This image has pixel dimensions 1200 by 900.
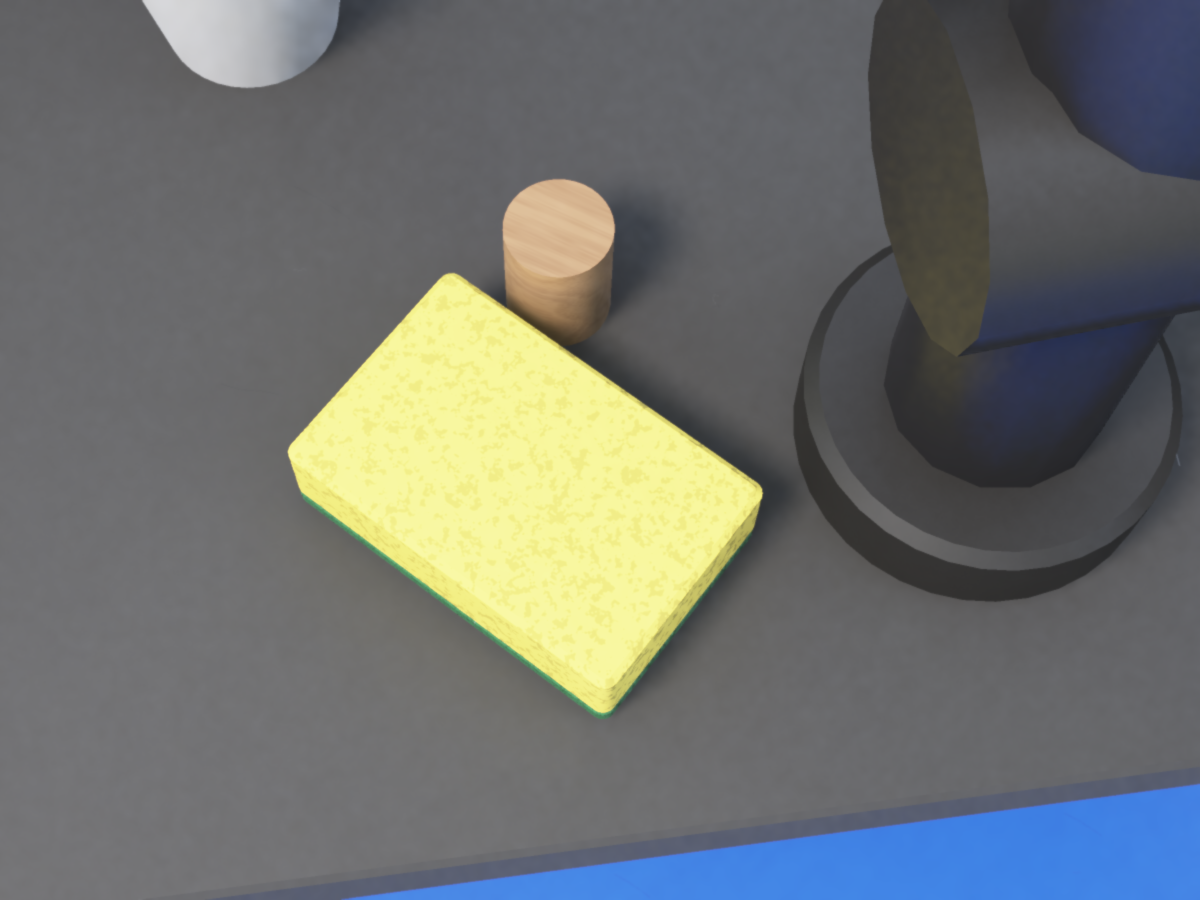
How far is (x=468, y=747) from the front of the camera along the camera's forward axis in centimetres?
55.3

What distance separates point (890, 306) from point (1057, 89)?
0.590ft

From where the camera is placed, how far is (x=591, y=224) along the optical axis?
56.8 centimetres

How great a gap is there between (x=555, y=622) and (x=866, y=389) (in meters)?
0.112

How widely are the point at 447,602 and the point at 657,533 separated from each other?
6.6cm

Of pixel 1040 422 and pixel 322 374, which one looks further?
pixel 322 374

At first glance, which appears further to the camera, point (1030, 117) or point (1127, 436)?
point (1127, 436)

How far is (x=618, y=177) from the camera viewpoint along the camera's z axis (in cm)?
62.6

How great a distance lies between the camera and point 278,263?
61.2 centimetres

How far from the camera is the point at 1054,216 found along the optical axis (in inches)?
15.75

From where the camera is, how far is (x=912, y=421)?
544mm

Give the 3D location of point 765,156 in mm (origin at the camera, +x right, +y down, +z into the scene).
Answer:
(53, -94, 630)

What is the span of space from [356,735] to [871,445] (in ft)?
0.545

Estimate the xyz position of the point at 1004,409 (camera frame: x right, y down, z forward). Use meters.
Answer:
(0.103, -0.010, 0.504)

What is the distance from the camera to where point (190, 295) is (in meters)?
0.607

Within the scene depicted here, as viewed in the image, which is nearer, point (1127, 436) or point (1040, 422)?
point (1040, 422)

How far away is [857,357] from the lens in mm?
564
